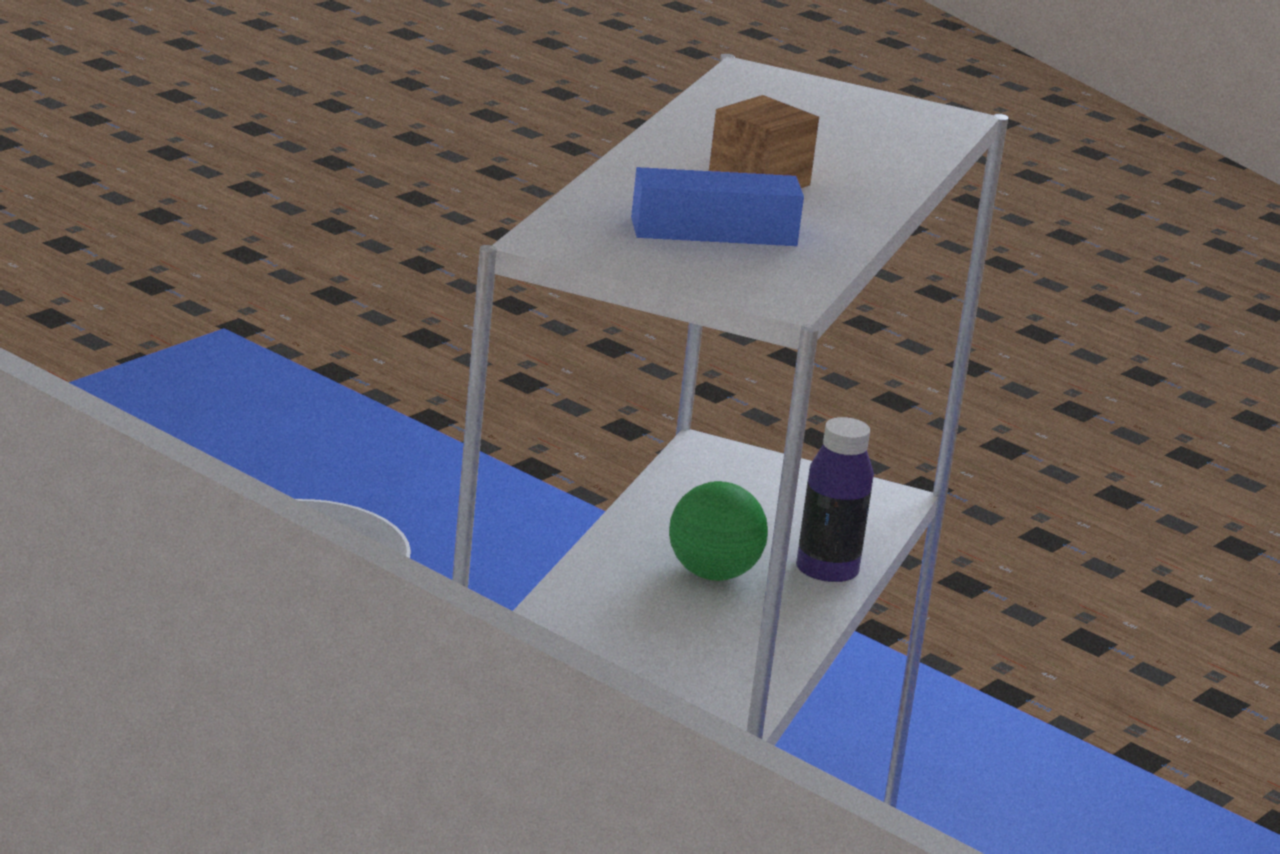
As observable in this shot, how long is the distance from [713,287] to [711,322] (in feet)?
0.09

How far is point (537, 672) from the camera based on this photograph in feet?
5.33

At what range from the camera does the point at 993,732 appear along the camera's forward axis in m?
2.50

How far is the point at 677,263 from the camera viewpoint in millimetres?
1780

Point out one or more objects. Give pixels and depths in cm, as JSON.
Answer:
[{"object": "block", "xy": [717, 206], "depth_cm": 180.6}, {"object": "ball", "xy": [718, 530], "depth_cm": 200.5}]

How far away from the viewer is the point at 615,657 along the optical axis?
1940 mm

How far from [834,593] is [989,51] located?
495.7cm

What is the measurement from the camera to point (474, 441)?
5.978ft

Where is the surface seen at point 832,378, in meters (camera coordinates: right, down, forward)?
(0.329, -0.083, 5.185)

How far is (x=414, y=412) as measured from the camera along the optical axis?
490.4 cm

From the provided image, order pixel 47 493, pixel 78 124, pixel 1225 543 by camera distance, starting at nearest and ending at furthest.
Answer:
pixel 47 493
pixel 1225 543
pixel 78 124

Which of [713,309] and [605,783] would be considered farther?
[713,309]

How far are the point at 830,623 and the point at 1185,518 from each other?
292.7cm

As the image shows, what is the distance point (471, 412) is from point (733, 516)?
26.2 centimetres

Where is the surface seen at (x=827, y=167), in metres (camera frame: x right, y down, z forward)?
(0.120, -0.167, 1.948)

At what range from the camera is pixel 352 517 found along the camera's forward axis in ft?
8.60

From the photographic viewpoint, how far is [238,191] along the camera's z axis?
5.67m

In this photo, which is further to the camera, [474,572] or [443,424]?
[443,424]
